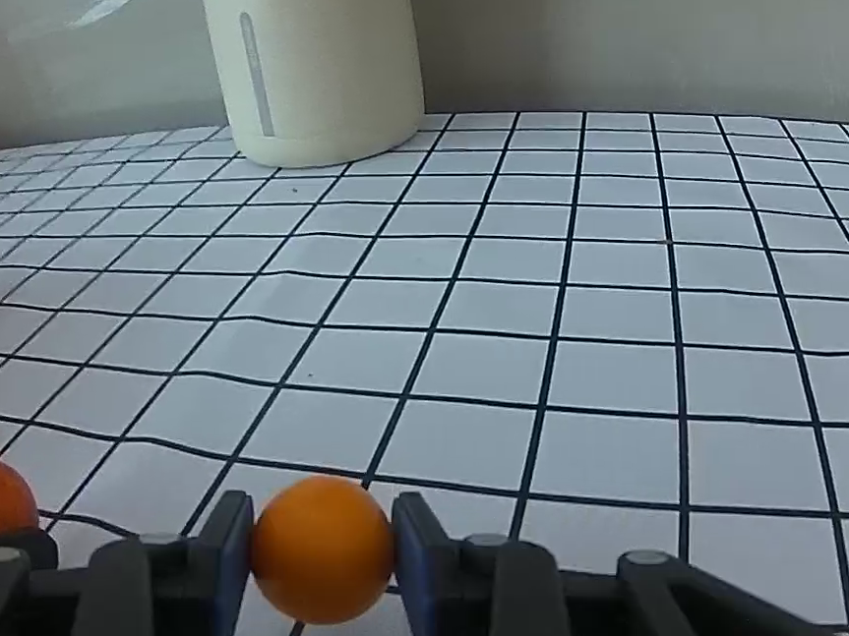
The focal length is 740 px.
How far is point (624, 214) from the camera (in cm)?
33.7
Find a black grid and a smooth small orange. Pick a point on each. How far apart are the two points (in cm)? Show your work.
Black grid: pixel (818, 362), depth ≈ 21.9 cm
Smooth small orange: pixel (321, 539), depth ≈ 12.5 cm
Gap across the image ≈ 17.9 cm
Depth gap = 21.9 - 12.5 = 9.4 cm
Straight-line distance = sqrt(gap across the image^2 + depth gap^2) = sqrt(17.9^2 + 9.4^2) = 20.2 cm
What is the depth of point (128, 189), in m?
0.489
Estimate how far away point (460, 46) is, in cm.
50.8
